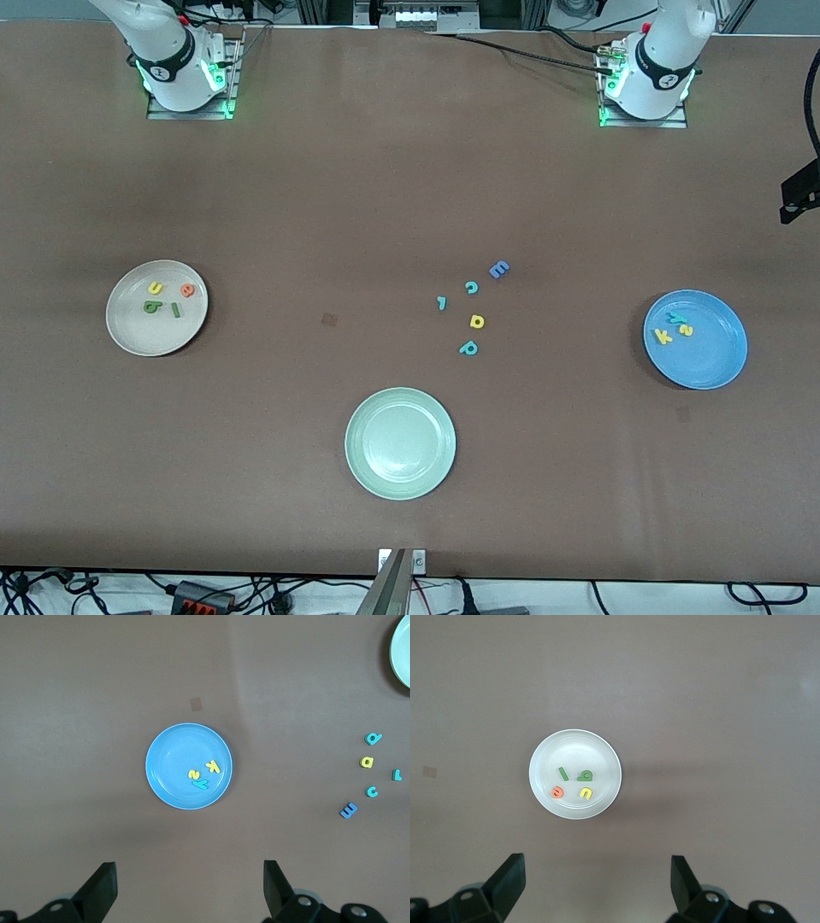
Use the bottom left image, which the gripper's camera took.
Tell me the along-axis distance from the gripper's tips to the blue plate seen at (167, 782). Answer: The blue plate seen at (167, 782): 16.6 in.
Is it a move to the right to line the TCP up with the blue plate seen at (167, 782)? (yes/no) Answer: No.
